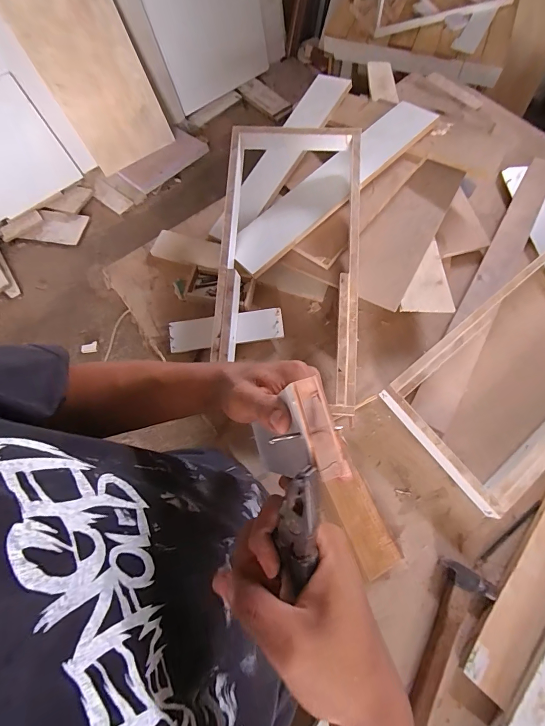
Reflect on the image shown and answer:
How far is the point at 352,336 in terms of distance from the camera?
2.168 feet

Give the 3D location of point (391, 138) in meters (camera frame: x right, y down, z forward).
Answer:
(0.277, -0.522, 0.765)

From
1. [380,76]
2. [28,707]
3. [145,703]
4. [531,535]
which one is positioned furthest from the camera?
[380,76]

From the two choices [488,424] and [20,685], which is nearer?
[20,685]

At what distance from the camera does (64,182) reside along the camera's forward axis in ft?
5.573

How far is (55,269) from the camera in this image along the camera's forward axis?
5.439ft

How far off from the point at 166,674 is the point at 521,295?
2.760 ft

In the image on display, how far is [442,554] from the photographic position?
0.619m

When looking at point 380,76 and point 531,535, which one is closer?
point 531,535

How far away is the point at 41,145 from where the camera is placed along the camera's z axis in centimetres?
156.5

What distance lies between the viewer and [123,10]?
1469mm

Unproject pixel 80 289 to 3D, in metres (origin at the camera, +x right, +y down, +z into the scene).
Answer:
(-0.865, -0.345, 1.650)

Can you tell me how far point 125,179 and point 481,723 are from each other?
2.158m

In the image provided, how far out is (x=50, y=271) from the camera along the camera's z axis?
165.5 cm

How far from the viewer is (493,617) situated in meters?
0.572

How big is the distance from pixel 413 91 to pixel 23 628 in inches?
51.55

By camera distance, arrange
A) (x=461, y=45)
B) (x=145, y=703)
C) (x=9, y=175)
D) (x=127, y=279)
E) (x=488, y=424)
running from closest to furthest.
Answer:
(x=145, y=703) < (x=488, y=424) < (x=127, y=279) < (x=461, y=45) < (x=9, y=175)

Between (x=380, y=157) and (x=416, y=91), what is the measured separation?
16.01 inches

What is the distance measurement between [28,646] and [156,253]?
0.783 metres

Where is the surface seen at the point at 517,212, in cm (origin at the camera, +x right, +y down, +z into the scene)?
(59.3, -36.6, 79.2)

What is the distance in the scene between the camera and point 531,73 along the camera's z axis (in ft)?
5.157

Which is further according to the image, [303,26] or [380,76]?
[303,26]

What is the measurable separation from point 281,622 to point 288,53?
2.752 metres
